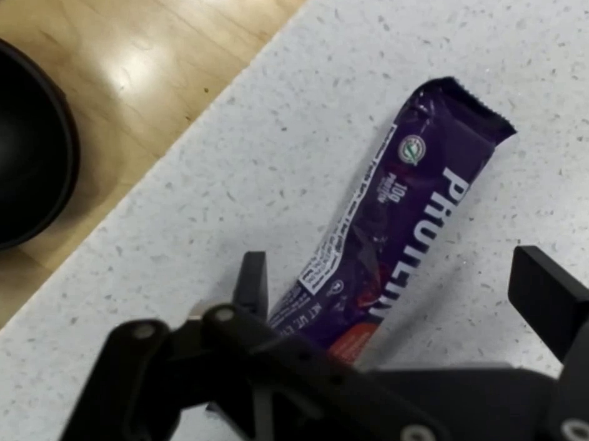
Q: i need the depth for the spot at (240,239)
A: 17.8 centimetres
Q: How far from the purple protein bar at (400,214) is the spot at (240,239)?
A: 6.3 centimetres
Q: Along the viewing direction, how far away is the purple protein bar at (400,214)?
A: 15.2 centimetres
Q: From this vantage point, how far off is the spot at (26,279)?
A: 30.6 centimetres
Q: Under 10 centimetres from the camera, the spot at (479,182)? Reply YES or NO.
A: NO
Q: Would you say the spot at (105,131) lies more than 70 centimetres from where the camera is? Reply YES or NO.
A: NO
